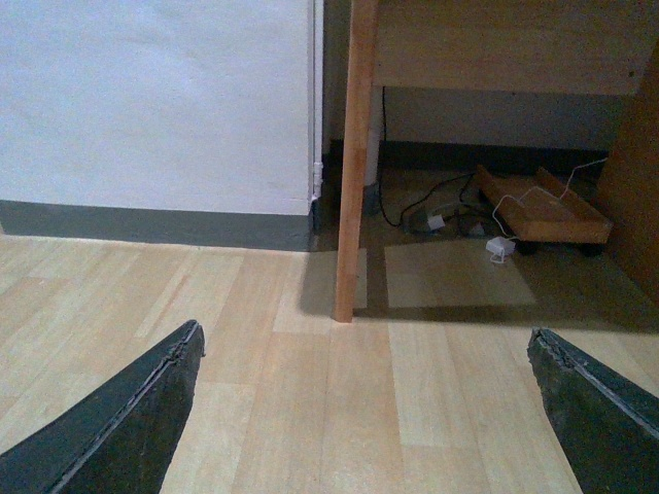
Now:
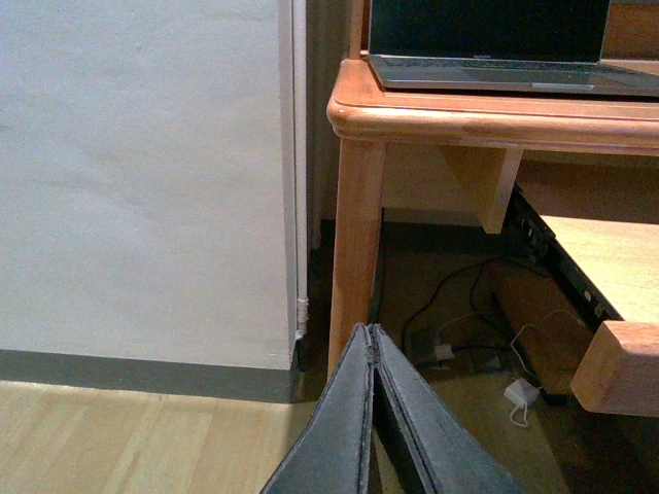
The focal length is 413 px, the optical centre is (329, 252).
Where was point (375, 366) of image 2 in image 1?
on the gripper
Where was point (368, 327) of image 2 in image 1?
on the gripper
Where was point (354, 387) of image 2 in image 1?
on the gripper
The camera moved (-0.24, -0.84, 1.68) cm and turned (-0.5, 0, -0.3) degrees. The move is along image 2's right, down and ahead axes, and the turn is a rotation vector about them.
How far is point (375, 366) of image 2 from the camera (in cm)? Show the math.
Same point in image 1: it moves with the camera, so can't triangulate
Estimated depth ≈ 8.2 cm
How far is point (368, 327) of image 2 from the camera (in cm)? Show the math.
Same point in image 1: it moves with the camera, so can't triangulate
Estimated depth ≈ 9.7 cm
